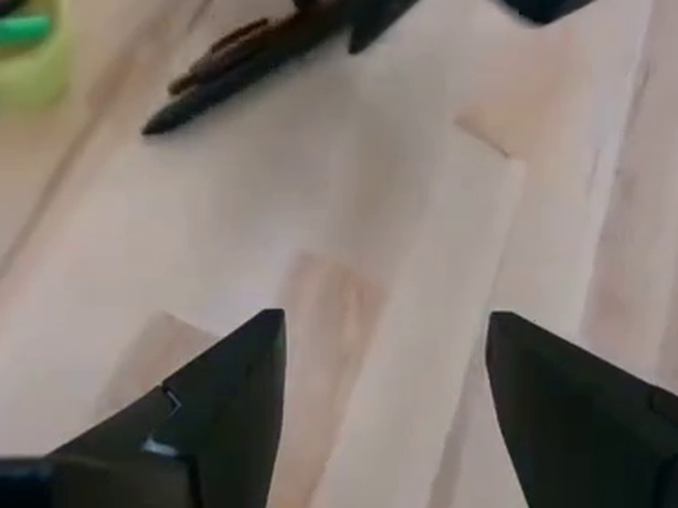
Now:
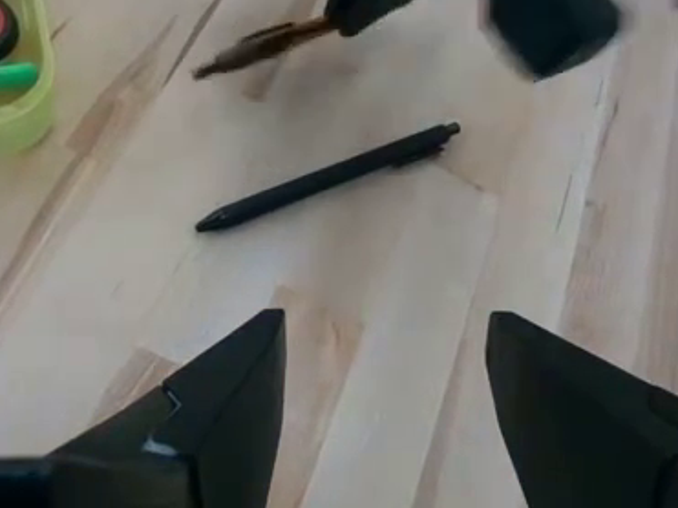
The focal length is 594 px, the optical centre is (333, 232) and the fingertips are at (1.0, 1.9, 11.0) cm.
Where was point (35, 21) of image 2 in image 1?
out of view
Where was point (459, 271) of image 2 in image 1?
[486, 238]
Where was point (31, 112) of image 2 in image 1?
[44, 67]
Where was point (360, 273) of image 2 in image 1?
[385, 239]
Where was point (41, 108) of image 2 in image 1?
[54, 63]
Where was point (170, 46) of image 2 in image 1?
[189, 2]
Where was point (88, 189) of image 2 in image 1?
[105, 148]
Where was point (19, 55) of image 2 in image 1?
[32, 8]
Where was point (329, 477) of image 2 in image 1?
[350, 451]
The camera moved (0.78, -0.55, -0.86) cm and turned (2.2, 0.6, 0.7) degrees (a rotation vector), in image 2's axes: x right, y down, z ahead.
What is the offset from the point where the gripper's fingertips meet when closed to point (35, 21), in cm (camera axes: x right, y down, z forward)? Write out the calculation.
Match in image 1: out of view, so can't triangulate
Depth by eye ≈ 25.4 cm
Right of the camera ≈ -12.9 cm
Down from the camera ≈ -9.2 cm
From the fingertips = (right, down, depth) - fingertips = (-12.9, -9.2, 25.4) - (1.0, 1.9, 11.0) = (-13.9, -11.1, 14.4) cm
Between the fingers? no
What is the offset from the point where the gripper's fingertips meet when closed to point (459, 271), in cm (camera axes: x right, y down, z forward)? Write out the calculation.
Match in image 1: (486, 238)
Lens distortion: small
Corrected for the turn = (486, 238) rotated by (-2.2, -0.6, -0.7) degrees = (480, 259)
Parallax in x = 480 - 459 = 21 px
Pixels from centre = 480 - 333 = 147 px
Depth = (focal length × move right - pixels from centre × move ahead) / parallax = (594 × 0.78 - 147 × (-0.86)) / 21 = (463.32 - (-126.42)) / 21 = 589.74 / 21 = 28.1 cm
Right of the camera = (x - centre x) × depth / focal length = (459 - 333) × 28.1 / 594 = 6.0 cm
Down from the camera = (y - centre y) × depth / focal length = (271 - 232) × 28.1 / 594 = 1.8 cm
From the fingertips = (right, down, depth) - fingertips = (6.0, 1.8, 28.1) - (1.0, 1.9, 11.0) = (5.0, -0.1, 17.1) cm
Between the fingers? no
